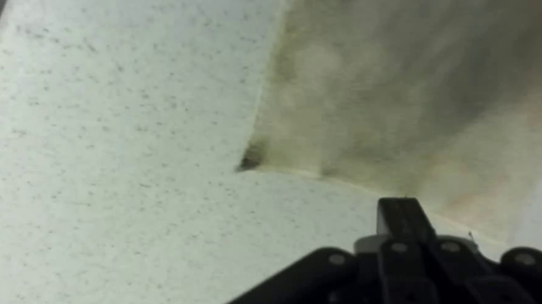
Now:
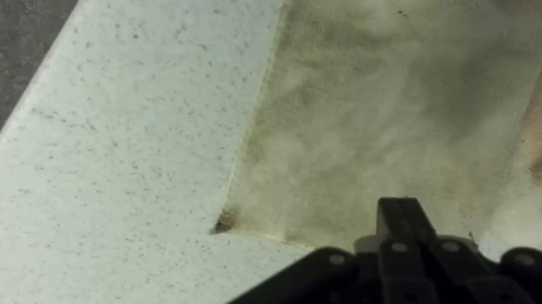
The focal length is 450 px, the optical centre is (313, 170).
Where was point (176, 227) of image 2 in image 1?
[197, 168]
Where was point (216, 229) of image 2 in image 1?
[242, 166]
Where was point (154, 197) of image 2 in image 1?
[170, 133]
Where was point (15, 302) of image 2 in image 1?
[24, 263]
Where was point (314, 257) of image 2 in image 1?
on the gripper
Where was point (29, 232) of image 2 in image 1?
[31, 181]
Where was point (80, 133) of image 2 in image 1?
[77, 55]
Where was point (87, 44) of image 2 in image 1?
out of view
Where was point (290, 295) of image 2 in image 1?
on the gripper
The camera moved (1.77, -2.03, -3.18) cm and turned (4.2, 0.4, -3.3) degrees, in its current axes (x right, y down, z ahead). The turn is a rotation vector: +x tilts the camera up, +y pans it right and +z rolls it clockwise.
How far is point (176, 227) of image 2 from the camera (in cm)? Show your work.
Same point in image 1: (197, 168)
Lens distortion: small
Corrected for the turn = (197, 168) rotated by (-4.2, -0.4, 3.3) degrees = (193, 194)
Parallax in y = 194 - 227 = -33 px
Pixels from centre = 194 - 170 = 24 px
Depth = (focal length · move down - pixels from centre · move ahead) / parallax = (450 · (-2.03) - 24 · (-3.18)) / (-33) = (-913.5 - (-76.32)) / (-33) = -837.18 / (-33) = 25.4 cm
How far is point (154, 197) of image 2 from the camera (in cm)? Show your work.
Same point in image 1: (170, 133)
Lens distortion: small
Corrected for the turn = (170, 133) rotated by (-4.2, -0.4, 3.3) degrees = (169, 158)
Parallax in y = 158 - 197 = -39 px
Pixels from centre = 158 - 170 = -12 px
Depth = (focal length · move down - pixels from centre · move ahead) / parallax = (450 · (-2.03) - (-12) · (-3.18)) / (-39) = (-913.5 - 38.16) / (-39) = -951.66 / (-39) = 24.4 cm
